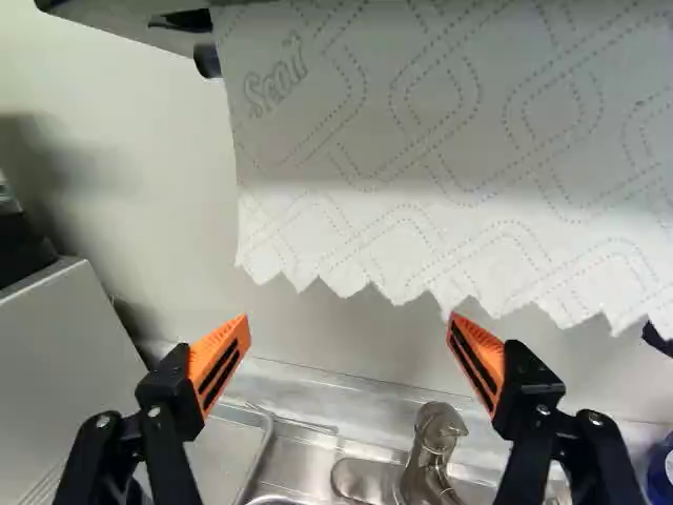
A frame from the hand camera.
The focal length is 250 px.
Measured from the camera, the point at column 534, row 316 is 0.318 m away.
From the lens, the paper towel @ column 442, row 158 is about 0.095 m away.
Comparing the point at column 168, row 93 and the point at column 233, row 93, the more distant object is the point at column 168, row 93.
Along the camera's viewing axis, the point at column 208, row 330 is 0.466 m out.
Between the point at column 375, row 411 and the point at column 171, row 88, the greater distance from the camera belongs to the point at column 375, row 411.
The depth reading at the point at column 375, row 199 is 0.105 m.
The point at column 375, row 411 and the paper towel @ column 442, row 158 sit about 0.453 m from each other.
